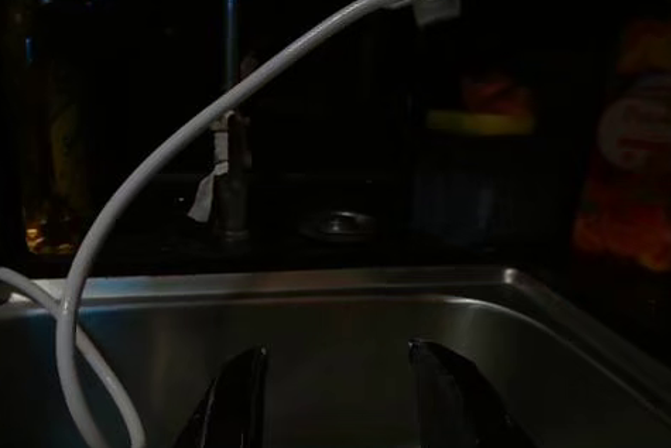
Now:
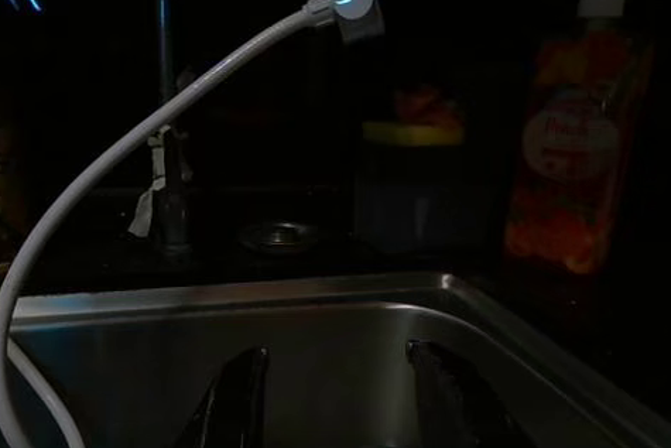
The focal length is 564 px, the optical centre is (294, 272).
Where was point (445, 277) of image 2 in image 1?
[509, 272]
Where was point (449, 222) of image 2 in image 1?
[515, 215]
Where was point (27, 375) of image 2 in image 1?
[88, 355]
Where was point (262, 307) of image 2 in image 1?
[320, 296]
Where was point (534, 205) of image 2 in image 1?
[608, 199]
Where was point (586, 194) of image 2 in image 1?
[668, 188]
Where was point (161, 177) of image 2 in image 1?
[224, 162]
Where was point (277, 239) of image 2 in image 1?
[336, 227]
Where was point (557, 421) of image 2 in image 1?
[632, 426]
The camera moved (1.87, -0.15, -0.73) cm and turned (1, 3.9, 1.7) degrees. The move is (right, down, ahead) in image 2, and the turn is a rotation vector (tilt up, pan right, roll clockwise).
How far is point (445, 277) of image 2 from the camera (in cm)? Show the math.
In image 1: (509, 272)
Lens distortion: small
Corrected for the turn = (509, 272) rotated by (-1, -3.9, -1.7) degrees = (466, 276)
Disparity in x = 466 - 445 = 21 px
Pixels from centre = 466 - 294 = 172 px
Depth = (focal length × move right - pixels from centre × move ahead) / disparity = (564 × 1.87 - 172 × (-0.73)) / 21 = (1054.68 - (-125.56)) / 21 = 1180.24 / 21 = 56.2 cm
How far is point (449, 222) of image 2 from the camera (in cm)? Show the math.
In image 1: (515, 215)
Lens distortion: small
Corrected for the turn = (515, 215) rotated by (-1, -3.9, -1.7) degrees = (470, 220)
Disparity in x = 470 - 449 = 21 px
Pixels from centre = 470 - 294 = 176 px
Depth = (focal length × move right - pixels from centre × move ahead) / disparity = (564 × 1.87 - 176 × (-0.73)) / 21 = (1054.68 - (-128.48)) / 21 = 1183.16 / 21 = 56.3 cm
